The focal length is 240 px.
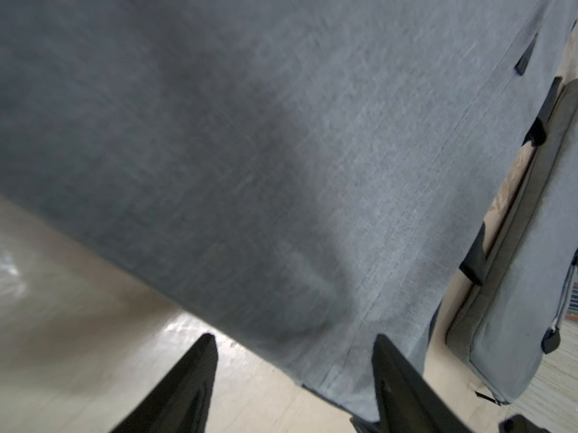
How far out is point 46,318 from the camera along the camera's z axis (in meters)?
0.085

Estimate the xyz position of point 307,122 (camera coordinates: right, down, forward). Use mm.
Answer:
(7, -31, 85)

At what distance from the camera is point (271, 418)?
0.146m

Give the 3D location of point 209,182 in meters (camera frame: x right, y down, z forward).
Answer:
(-0.025, -0.010, 0.079)

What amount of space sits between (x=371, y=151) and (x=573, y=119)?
38.4cm

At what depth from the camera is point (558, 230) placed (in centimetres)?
29.7

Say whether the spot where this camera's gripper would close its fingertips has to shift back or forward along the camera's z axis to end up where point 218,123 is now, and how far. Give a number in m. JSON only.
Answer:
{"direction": "back", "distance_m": 0.021}

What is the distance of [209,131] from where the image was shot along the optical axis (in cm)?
7.5

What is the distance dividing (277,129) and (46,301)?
94mm

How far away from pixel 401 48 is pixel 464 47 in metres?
0.052

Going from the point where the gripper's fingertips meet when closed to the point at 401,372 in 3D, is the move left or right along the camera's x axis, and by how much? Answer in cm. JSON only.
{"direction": "right", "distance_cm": 2.9}

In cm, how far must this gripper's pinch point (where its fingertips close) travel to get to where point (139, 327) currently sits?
6.4

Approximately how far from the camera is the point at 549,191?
0.270 m

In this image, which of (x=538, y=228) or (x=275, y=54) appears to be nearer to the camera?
(x=275, y=54)

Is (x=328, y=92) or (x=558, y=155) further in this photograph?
(x=558, y=155)

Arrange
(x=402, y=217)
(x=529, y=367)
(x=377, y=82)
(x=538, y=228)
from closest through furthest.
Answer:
1. (x=377, y=82)
2. (x=402, y=217)
3. (x=538, y=228)
4. (x=529, y=367)

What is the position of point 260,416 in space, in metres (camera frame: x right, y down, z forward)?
(-0.016, 0.107, 0.141)

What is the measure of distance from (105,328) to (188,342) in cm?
3.2

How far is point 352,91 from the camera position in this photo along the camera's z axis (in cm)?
9.0

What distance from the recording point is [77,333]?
9.0cm

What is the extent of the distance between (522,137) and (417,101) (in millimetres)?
138

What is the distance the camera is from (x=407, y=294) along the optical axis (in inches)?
5.39

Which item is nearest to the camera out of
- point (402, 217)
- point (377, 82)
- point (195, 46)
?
point (195, 46)

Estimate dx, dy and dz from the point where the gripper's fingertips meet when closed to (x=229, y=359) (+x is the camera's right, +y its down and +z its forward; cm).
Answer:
(-3.4, 1.9, 2.9)

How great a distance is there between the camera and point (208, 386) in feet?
0.296

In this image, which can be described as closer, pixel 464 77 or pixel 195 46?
pixel 195 46

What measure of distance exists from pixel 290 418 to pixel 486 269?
10.32 inches
